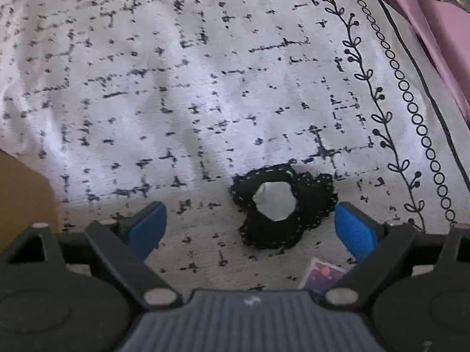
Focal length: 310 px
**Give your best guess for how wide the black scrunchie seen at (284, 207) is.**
about 60 mm

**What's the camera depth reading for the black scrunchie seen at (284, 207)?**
about 191 mm

